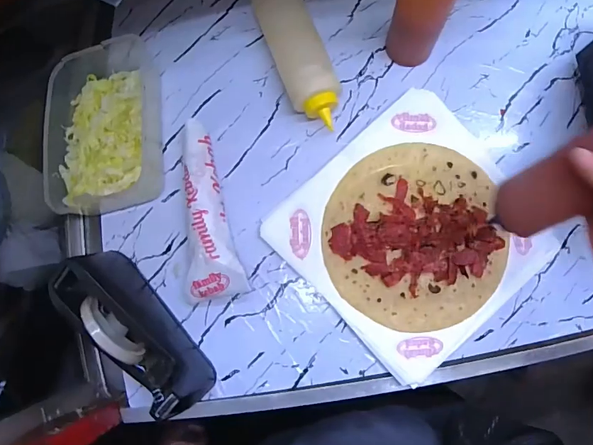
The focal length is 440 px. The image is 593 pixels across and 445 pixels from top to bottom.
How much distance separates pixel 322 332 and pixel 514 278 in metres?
0.24

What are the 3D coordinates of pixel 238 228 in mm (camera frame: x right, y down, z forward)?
(-68, 6, 508)

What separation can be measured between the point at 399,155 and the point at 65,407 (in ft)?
1.57

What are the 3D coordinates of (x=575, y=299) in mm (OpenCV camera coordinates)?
(351, 92, 466)

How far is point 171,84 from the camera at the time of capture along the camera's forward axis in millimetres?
540

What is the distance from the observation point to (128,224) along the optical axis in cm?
51.9

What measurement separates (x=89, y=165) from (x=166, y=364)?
245mm

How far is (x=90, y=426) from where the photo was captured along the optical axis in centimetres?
41.7

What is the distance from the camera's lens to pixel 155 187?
0.52 m

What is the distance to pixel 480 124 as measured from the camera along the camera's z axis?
500 millimetres

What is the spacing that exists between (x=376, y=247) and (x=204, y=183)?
206 millimetres

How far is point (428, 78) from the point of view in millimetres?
516

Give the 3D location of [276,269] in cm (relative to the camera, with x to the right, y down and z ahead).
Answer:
(-2.3, 5.3, 49.8)

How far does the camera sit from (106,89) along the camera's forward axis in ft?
1.67

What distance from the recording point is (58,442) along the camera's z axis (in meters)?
0.35

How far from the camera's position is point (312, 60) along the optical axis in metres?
0.47
